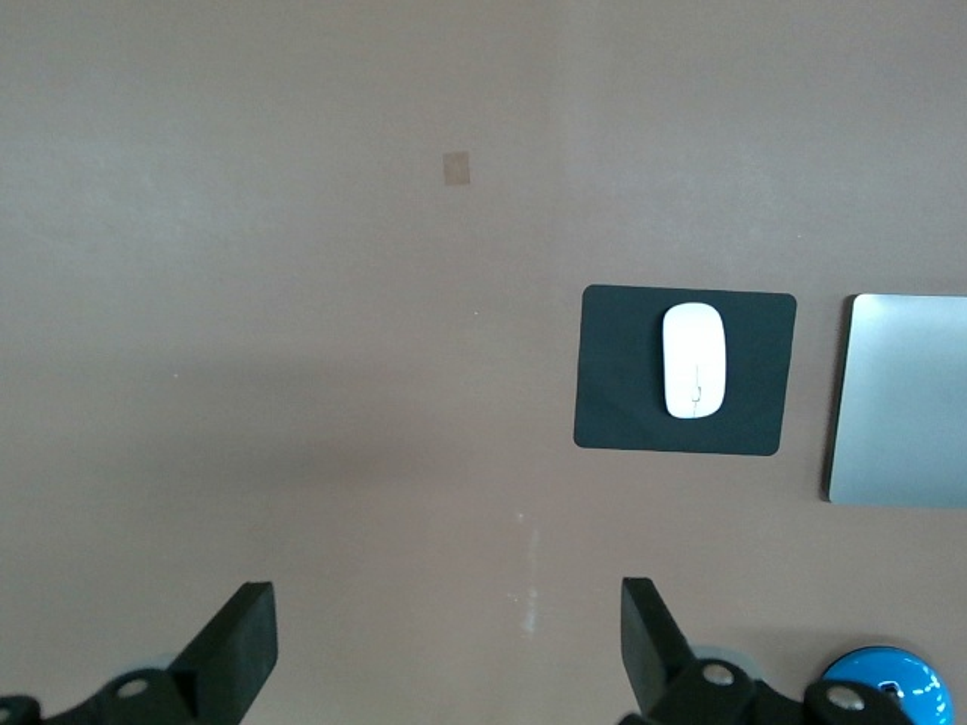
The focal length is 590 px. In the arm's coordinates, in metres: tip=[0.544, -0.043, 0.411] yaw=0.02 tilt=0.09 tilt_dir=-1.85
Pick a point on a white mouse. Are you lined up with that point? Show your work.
White mouse: at (692, 333)
Where the gripper would land: (489, 357)
Gap right in the picture ~ 0.194 m
Gap up in the picture ~ 0.024 m
Picture right, in the arm's axes = (cos(yaw), sin(yaw)) = (cos(0.02), sin(0.02)) = (1.000, 0.020)
Picture up, in the arm's axes = (-sin(yaw), cos(yaw)) = (-0.020, 1.000)
Move = gap right * picture right + gap up * picture up = 0.194 * (1.000, 0.020) + 0.024 * (-0.020, 1.000) = (0.194, 0.028) m
New position = tip + move = (0.544, -0.043) + (0.194, 0.028) = (0.738, -0.015) m
Distance to move = sqrt(0.194**2 + 0.028**2) = 0.196 m
Lined up (within 0.02 m)? 0.196 >= 0.02, so no
